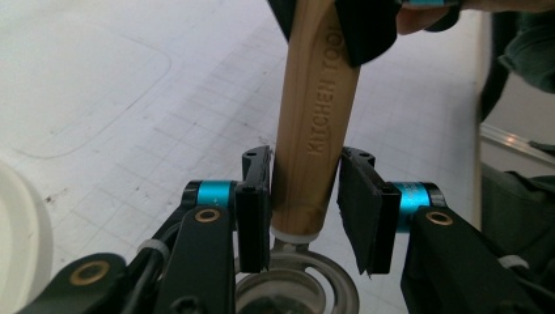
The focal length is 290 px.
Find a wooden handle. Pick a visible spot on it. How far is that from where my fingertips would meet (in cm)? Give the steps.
Where the fingertips would meet: pixel (301, 175), depth ≈ 11.4 cm
Wooden handle: pixel (321, 75), depth ≈ 7.8 cm
Ahead = object depth − fingertip depth = 7.8 − 11.4 = -3.6 cm
Right of the fingertips ≈ 0.2 cm
Down from the fingertips ≈ -3.0 cm
Distance = √(ahead² + right² + down²) = √((-3.6)² + 0.2² + (-3.0)²) = 4.7 cm
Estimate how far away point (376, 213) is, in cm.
6.8
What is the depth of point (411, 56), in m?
0.32
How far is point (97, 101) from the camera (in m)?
0.23
